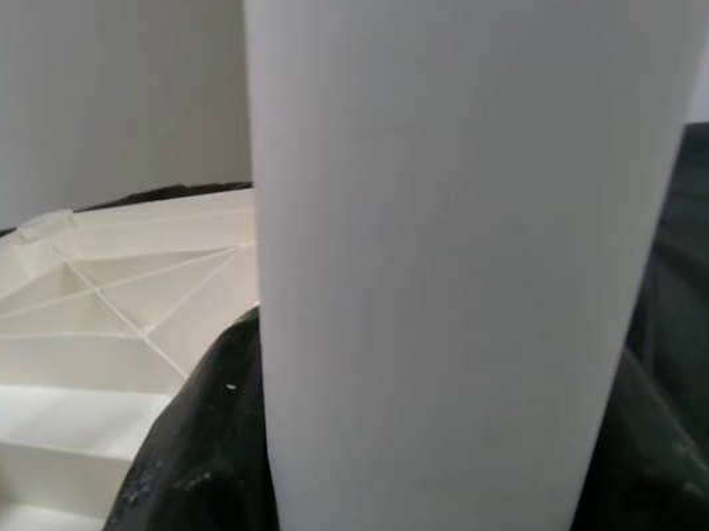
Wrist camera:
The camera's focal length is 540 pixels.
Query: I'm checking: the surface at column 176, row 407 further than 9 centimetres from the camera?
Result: No.
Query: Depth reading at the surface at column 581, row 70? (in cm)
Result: 5.0 centimetres from the camera.
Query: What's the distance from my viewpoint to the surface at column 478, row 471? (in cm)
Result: I'd say 5.4 centimetres.
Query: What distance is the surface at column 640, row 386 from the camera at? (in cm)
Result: 6.1 centimetres or so.
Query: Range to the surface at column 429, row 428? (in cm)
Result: Somewhere near 5.3 centimetres.
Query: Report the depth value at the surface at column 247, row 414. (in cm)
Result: 6.0 centimetres.
